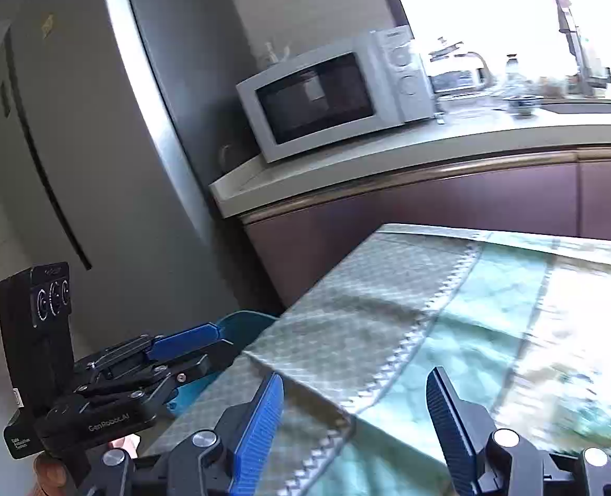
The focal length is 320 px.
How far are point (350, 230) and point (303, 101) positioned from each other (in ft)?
1.184

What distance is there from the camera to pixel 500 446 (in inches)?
2.22

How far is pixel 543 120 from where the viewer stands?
0.465 metres

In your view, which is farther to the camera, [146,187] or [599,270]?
[146,187]

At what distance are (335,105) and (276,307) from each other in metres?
0.535

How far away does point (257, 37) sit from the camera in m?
0.994

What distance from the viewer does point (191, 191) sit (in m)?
0.651

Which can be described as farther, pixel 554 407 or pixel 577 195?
pixel 577 195

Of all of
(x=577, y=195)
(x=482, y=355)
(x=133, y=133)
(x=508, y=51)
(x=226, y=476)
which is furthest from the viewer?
(x=508, y=51)

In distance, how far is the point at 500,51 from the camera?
31.66 inches

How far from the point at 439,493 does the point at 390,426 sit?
0.059 m

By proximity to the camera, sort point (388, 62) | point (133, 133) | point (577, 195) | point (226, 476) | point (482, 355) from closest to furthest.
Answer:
point (226, 476)
point (482, 355)
point (577, 195)
point (133, 133)
point (388, 62)

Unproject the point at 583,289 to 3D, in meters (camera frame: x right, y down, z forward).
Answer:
(0.248, 0.027, 0.209)

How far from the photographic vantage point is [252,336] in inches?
19.84

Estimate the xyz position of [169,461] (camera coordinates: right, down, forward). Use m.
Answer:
(-0.036, 0.051, 0.062)

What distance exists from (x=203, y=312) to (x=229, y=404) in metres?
0.521

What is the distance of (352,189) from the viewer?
60.7 cm

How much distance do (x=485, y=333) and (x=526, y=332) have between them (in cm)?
3.5

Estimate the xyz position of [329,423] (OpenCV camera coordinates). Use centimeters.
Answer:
(1.5, 12.7, 20.9)

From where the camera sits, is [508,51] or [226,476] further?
[508,51]

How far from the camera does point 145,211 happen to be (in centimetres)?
65.2

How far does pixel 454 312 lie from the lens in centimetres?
25.6

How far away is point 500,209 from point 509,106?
266 millimetres
